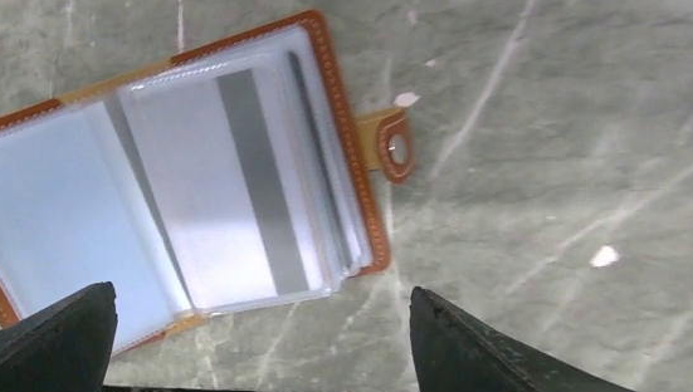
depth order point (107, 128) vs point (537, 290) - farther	Point (537, 290)
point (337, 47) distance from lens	8.0 in
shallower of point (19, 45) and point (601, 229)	Point (19, 45)
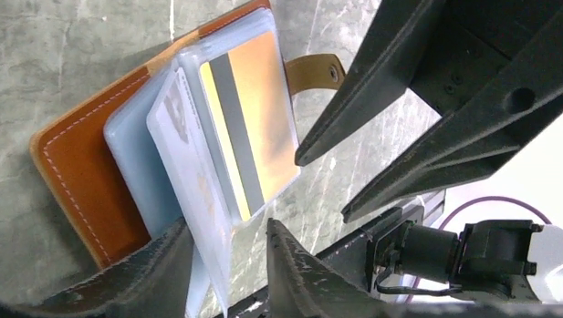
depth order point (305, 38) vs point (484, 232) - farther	Point (484, 232)
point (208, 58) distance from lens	6.8 in
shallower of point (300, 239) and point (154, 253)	Point (154, 253)
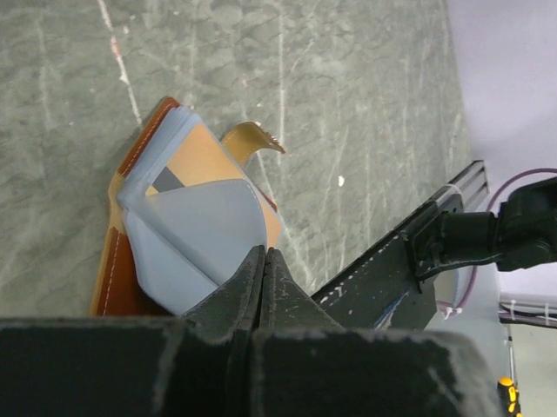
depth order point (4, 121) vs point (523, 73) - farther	Point (523, 73)
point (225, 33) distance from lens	9.5 in
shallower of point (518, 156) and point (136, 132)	Point (136, 132)
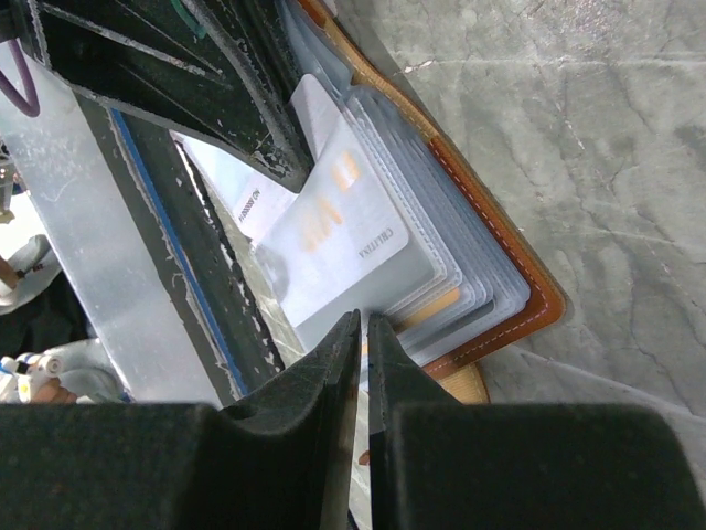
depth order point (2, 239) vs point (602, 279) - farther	Point (2, 239)
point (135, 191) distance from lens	12.4 in
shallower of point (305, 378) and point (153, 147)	Point (305, 378)
